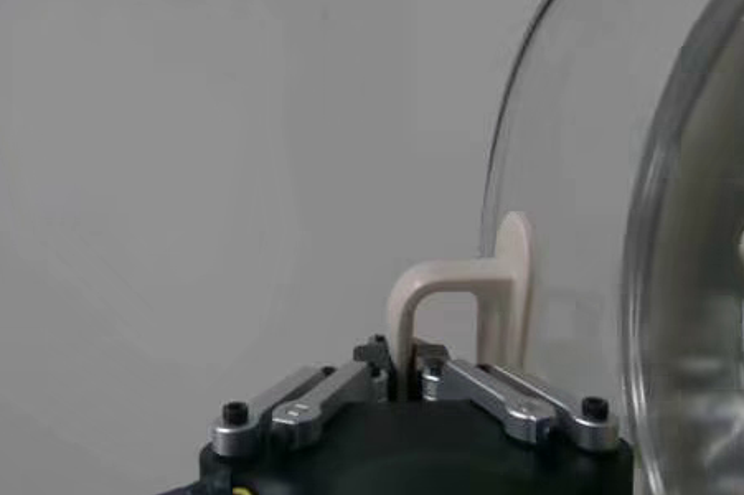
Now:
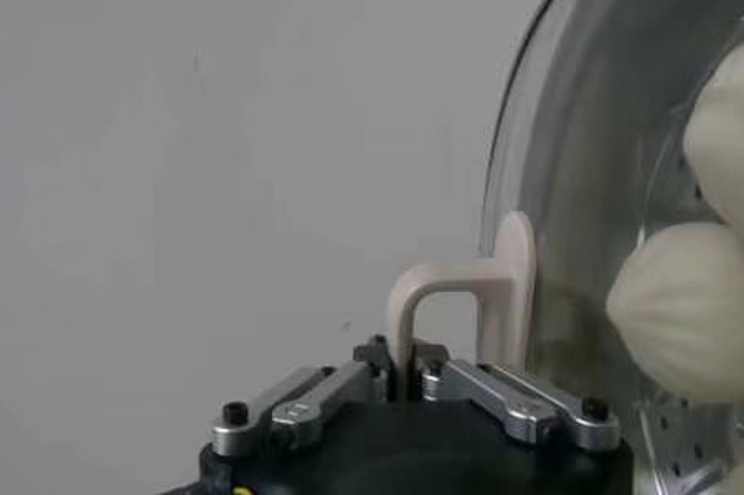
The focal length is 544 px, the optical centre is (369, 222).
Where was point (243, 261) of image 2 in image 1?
[347, 211]
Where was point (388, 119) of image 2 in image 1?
[500, 89]
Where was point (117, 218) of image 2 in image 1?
[236, 160]
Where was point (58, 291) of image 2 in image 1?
[175, 222]
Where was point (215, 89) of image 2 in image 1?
[339, 47]
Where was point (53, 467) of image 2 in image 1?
[151, 385]
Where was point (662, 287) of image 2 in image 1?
out of view
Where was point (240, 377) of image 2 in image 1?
[332, 320]
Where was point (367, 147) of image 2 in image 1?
[477, 114]
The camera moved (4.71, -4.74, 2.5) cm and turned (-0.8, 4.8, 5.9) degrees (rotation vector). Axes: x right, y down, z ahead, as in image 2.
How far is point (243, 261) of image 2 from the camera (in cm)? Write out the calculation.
Same point in image 1: (347, 211)
Lens distortion: small
Corrected for the turn = (347, 211) rotated by (0.8, -4.8, -5.9) degrees = (300, 208)
Shift in x = 300 − 243 = 57 px
Pixels from centre = 300 − 369 = -69 px
Depth = (focal length × move right − pixels from centre × move ahead) ÷ shift = (544 × 4.71 − (-69) × 2.5) ÷ 57 = (2562.24 − (-172.5)) ÷ 57 = 2734.74 ÷ 57 = 48.0 cm
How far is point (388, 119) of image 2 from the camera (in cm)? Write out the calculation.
Same point in image 1: (500, 89)
Lens distortion: small
Corrected for the turn = (500, 89) rotated by (0.8, -4.8, -5.9) degrees = (439, 73)
Shift in x = 439 − 388 = 51 px
Pixels from centre = 439 − 369 = 70 px
Depth = (focal length × move right − pixels from centre × move ahead) ÷ shift = (544 × 4.71 − 70 × 2.5) ÷ 51 = (2562.24 − 175) ÷ 51 = 2387.24 ÷ 51 = 46.8 cm
